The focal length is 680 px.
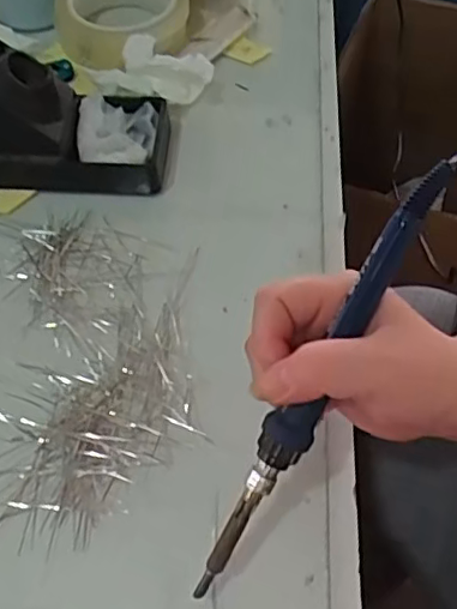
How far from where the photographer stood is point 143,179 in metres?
0.459

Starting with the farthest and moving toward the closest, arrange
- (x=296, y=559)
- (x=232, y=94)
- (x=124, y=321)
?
(x=232, y=94) → (x=124, y=321) → (x=296, y=559)

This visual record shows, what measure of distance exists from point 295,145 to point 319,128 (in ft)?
0.098

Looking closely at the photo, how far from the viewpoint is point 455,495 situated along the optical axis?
0.413 m

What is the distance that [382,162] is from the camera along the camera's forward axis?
120.8 centimetres

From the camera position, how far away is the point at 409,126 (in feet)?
4.062

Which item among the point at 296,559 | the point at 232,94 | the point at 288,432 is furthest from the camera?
the point at 232,94

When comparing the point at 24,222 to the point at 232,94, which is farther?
the point at 232,94

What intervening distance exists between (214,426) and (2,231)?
19.7cm

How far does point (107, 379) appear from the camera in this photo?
382 millimetres

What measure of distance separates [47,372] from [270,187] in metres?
0.193

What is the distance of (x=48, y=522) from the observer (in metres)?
0.342

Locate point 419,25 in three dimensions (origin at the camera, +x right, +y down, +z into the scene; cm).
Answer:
(32.2, -47.1, 113.5)

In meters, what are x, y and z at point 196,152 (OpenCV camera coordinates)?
(-0.023, -0.108, 0.487)

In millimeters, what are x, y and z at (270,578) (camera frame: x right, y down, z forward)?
(20, 130, 327)

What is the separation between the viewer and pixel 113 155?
0.454 metres

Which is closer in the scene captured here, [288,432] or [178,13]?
[288,432]

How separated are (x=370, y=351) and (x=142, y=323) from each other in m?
0.169

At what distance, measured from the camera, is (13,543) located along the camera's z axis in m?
0.336

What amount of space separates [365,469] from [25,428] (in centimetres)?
20.5

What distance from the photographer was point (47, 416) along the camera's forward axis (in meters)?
0.370

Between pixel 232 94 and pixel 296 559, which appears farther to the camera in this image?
pixel 232 94

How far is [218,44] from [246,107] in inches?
3.00
